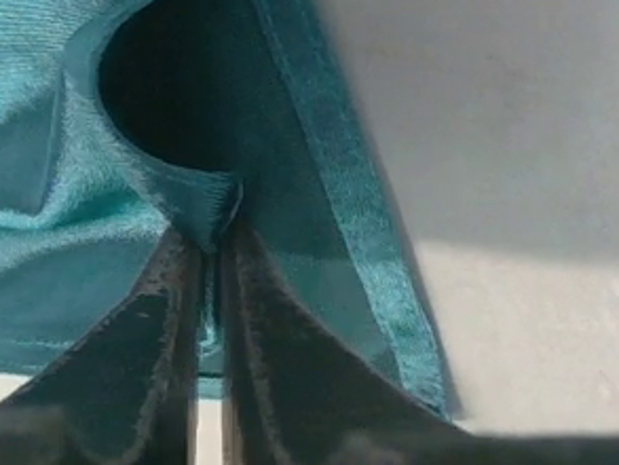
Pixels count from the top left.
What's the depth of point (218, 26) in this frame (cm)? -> 12.7 centimeters.
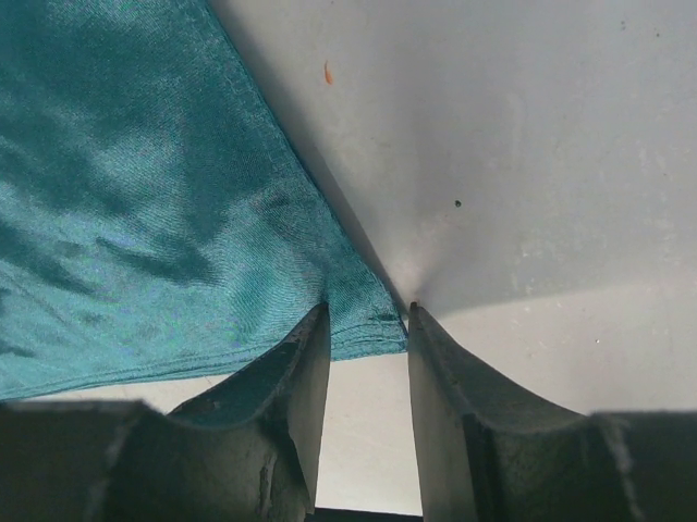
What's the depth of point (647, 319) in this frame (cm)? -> 12.3 centimeters.
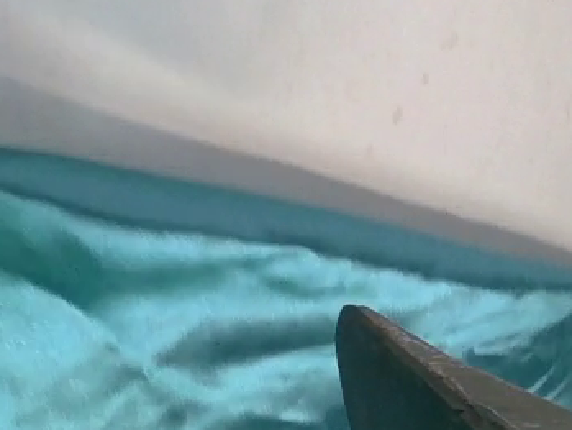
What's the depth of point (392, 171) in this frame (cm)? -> 24.5 centimeters.
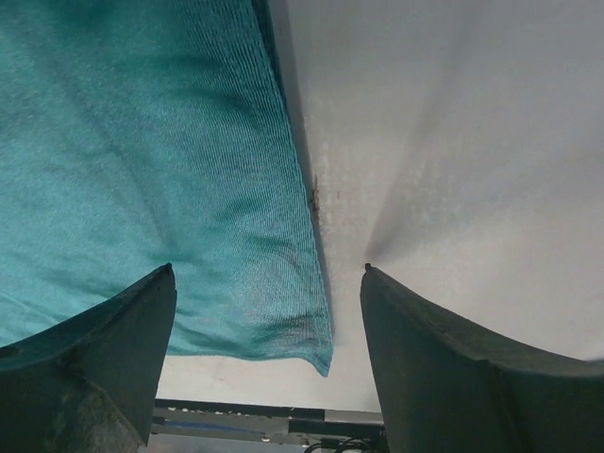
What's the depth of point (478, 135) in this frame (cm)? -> 10.4 centimeters.
